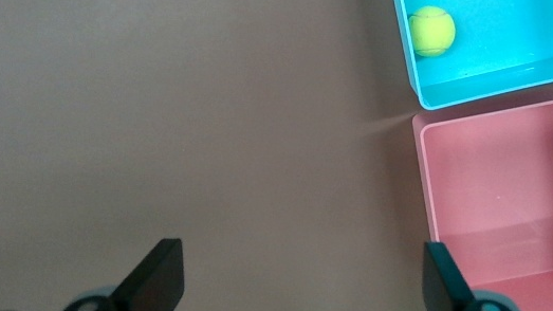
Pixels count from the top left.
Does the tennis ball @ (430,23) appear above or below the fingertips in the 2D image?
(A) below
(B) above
(B) above
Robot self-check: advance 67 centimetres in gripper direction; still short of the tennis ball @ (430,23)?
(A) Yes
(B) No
(B) No
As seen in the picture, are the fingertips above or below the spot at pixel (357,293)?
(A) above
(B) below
(A) above
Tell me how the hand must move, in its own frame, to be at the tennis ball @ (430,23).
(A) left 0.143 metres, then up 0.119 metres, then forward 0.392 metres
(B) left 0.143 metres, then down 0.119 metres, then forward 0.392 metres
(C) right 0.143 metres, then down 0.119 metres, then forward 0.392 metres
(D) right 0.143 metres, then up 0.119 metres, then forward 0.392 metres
(D) right 0.143 metres, then up 0.119 metres, then forward 0.392 metres
